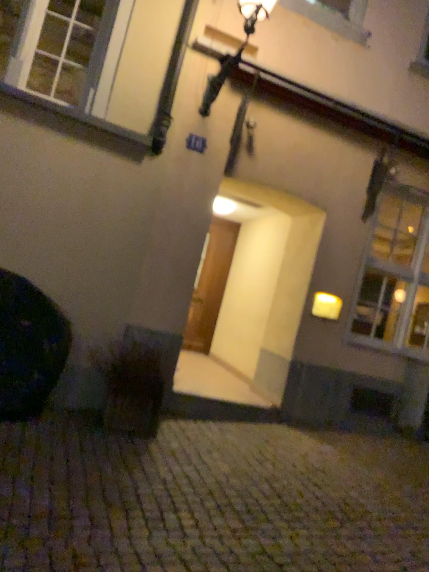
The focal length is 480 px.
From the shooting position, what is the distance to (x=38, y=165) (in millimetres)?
4648

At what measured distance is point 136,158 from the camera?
16.2 feet

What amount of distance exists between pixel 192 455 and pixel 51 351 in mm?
1571

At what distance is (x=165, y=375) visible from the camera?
4578mm

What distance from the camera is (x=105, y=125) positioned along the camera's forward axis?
484cm

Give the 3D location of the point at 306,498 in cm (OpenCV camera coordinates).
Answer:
(69, 163, 358)

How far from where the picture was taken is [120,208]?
4930mm

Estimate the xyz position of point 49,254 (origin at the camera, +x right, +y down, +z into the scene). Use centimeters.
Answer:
(-162, -25, 472)

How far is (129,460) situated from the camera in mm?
3723

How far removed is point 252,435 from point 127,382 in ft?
4.36

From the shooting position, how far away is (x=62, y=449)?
12.3 ft

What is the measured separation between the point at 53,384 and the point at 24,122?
8.17ft

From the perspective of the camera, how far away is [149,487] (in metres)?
3.34

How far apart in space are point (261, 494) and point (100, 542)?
1.37 metres

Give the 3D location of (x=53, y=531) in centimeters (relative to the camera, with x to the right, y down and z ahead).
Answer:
(-88, 138, 263)

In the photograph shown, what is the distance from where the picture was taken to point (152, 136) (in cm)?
493

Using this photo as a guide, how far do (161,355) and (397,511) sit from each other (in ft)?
7.75
